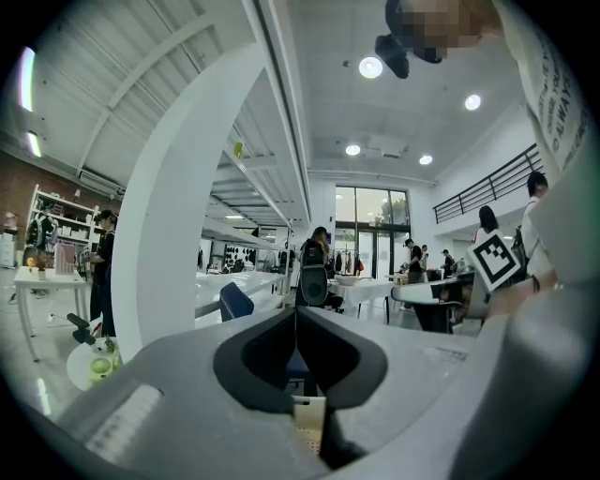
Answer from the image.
the surface at [228, 182]-the surface at [386, 146] closer to camera: the surface at [228, 182]
the surface at [307, 209]-the surface at [383, 206] closer to camera: the surface at [307, 209]
depth at the surface at [406, 233]: 5.10m
estimated 3D distance, the surface at [332, 247] to the surface at [228, 182]: 4.66m
the surface at [386, 146] to the surface at [357, 247] straight line: 4.01m
the surface at [357, 247] distance from lens: 5.22m
